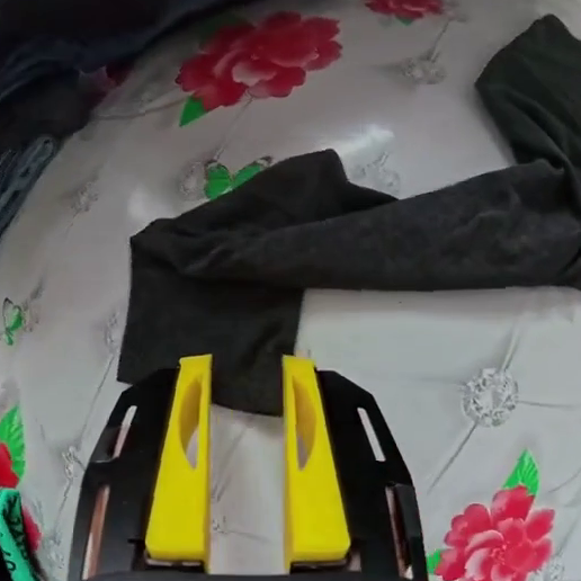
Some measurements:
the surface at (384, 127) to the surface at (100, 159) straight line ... 27.7 cm
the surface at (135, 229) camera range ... 25.8 cm
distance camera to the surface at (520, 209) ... 19.0 cm
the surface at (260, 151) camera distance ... 25.2 cm
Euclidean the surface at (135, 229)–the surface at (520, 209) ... 30.0 cm
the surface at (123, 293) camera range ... 24.5 cm
